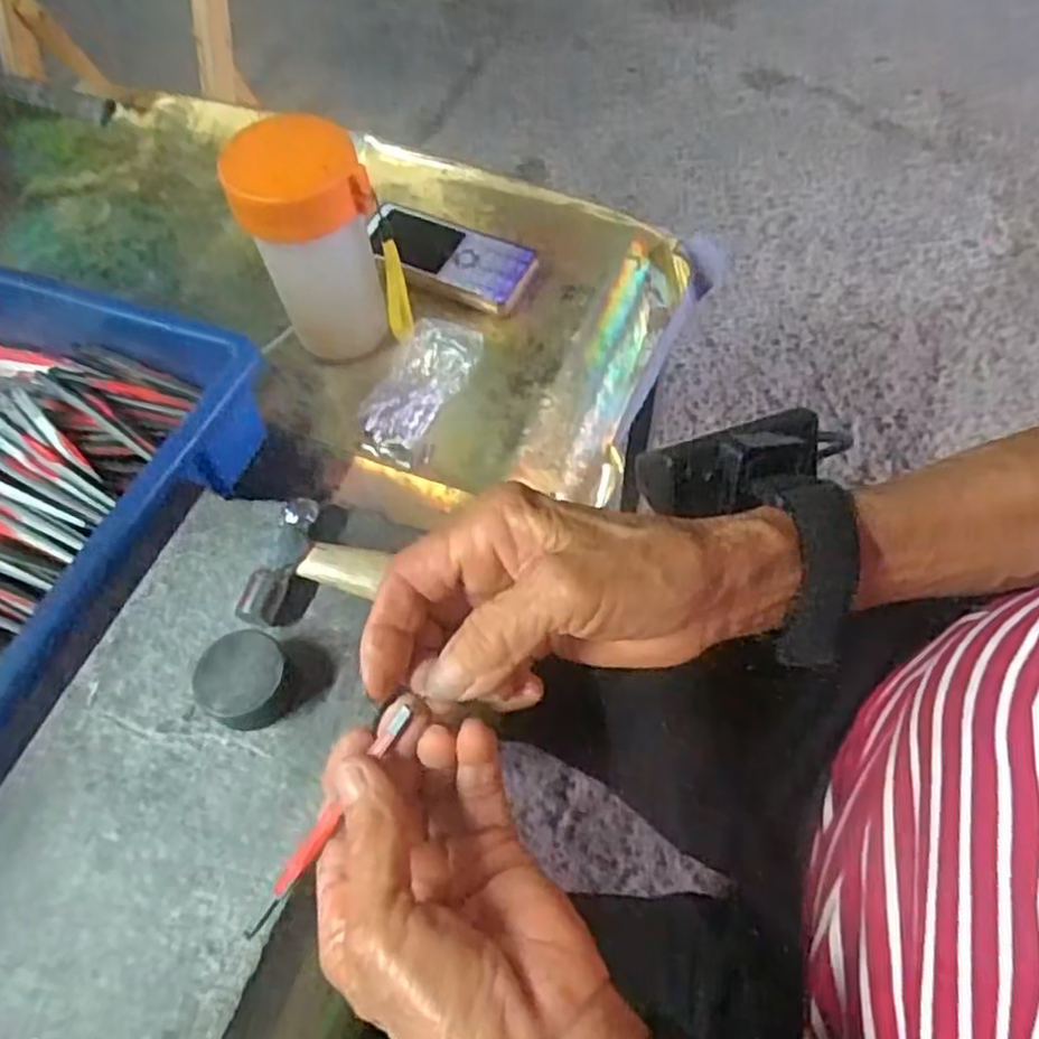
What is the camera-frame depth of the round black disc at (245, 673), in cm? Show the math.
Opposite edges: (240, 629), (240, 731)
Physical size across the line of sight ≈ 4.3 cm
Size in pixels = 731 − 629 = 102 px
Focal length ≈ 770 px
Distance from the camera = focal length × physical size ÷ size in pixels = 770 × 4.3 ÷ 102 = 32.5 cm
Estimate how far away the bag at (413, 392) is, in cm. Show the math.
Opposite edges: (457, 323), (375, 455)
Physical size across the line of sight ≈ 9.6 cm
Size in pixels = √((457 − 375)² + (455 − 323)²) = 155 px
Distance from the camera = focal length × physical size ÷ size in pixels = 770 × 9.6 ÷ 155 = 47.7 cm
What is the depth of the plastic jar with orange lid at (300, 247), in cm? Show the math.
Opposite edges: (262, 117), (378, 349)
Physical size across the line of sight ≈ 15.0 cm
Size in pixels = √((378 − 262)² + (349 − 117)²) = 259 px
Distance from the camera = focal length × physical size ÷ size in pixels = 770 × 15.0 ÷ 259 = 44.6 cm
